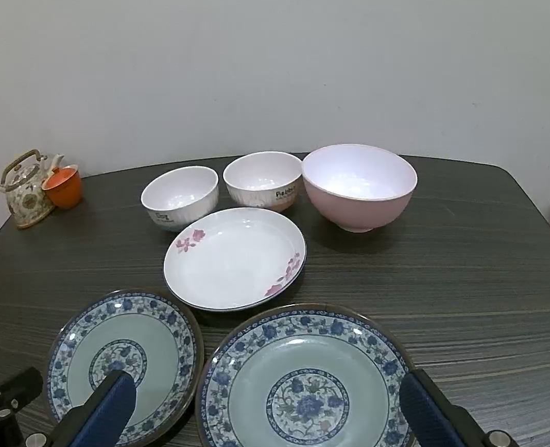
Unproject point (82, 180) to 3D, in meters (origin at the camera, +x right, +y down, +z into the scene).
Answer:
(-0.450, -0.121, 0.653)

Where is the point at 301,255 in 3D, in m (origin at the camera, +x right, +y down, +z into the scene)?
(0.029, 0.035, 0.352)

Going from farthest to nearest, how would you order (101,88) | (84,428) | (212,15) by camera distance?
(101,88) → (212,15) → (84,428)

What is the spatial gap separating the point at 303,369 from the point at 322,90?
457 millimetres

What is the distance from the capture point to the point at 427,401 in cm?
7.6

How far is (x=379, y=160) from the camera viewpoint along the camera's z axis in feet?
1.40

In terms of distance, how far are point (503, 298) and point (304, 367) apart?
10.21 inches

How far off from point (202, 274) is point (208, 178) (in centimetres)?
15.5

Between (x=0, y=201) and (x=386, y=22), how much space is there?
1084 mm

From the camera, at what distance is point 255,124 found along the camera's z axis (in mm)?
578

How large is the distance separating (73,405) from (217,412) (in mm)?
160

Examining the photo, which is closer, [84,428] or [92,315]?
[84,428]

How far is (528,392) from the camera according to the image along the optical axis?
21.0 cm

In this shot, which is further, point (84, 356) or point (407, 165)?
point (407, 165)

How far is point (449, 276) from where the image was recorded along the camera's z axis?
1.122ft

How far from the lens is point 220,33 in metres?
0.47

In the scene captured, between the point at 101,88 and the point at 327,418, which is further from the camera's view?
the point at 101,88

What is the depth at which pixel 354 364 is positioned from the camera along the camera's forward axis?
0.26 m

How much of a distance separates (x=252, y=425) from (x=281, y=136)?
1.621 ft

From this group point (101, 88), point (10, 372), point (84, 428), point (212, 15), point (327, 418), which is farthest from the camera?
point (101, 88)

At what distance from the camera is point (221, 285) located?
1.157 feet

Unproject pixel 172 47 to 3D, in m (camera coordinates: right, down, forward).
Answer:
(-0.175, -0.324, 0.486)

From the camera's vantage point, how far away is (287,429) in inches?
8.65
